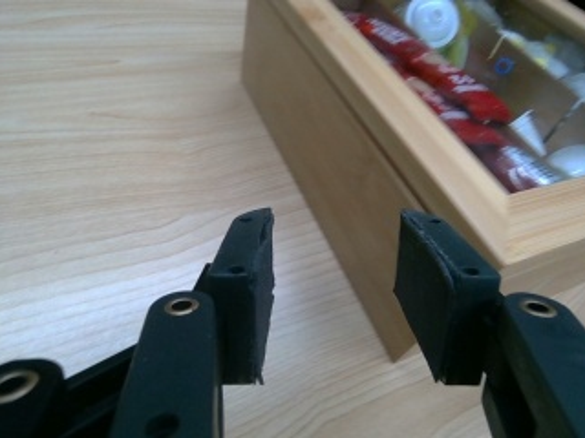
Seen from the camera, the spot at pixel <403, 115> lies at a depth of 156 millimetres.
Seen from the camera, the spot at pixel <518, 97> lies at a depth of 255 millimetres.
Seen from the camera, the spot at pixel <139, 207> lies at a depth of 212 millimetres.
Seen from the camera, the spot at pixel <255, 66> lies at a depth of 270 millimetres.
